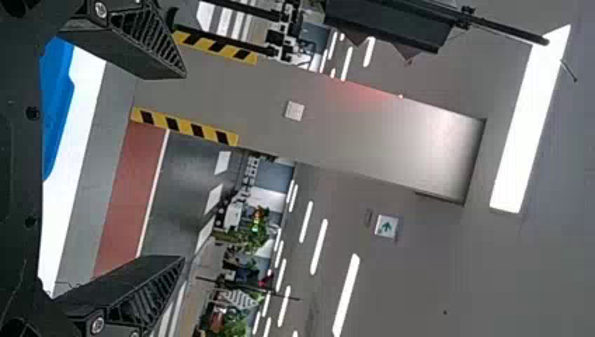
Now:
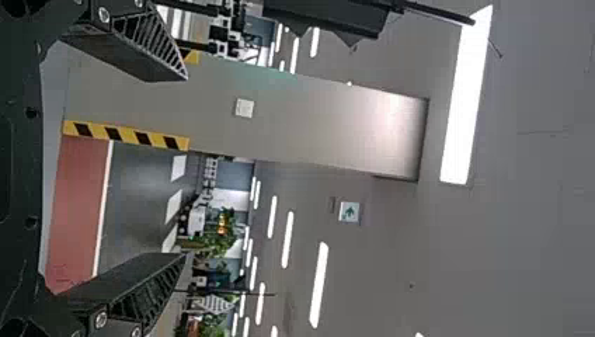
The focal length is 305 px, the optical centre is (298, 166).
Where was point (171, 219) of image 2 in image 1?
[210, 211]
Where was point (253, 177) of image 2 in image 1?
[291, 180]
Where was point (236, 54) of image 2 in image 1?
[289, 58]
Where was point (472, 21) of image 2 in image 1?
[545, 41]
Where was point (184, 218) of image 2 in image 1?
[222, 211]
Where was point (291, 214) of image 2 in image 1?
[325, 221]
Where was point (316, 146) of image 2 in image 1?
[361, 156]
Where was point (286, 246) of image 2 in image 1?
[317, 253]
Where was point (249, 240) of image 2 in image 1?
[280, 242]
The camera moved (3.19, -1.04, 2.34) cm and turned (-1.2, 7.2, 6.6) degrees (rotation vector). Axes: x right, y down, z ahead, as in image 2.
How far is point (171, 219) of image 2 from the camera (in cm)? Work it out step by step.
Same point in image 1: (210, 211)
Lens distortion: small
With the camera's turn undone = (210, 211) rotated by (1.2, -7.2, -6.6) degrees = (173, 219)
Disparity in x = 173 − 171 = 2 px, too small to triangulate
Depth ≈ 534.5 cm
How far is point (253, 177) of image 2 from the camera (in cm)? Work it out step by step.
Same point in image 1: (291, 180)
Lens distortion: small
With the camera's turn undone = (291, 180) rotated by (1.2, -7.2, -6.6) degrees = (254, 177)
Disparity in x = 254 − 253 = 1 px, too small to triangulate
Depth ≈ 686.8 cm
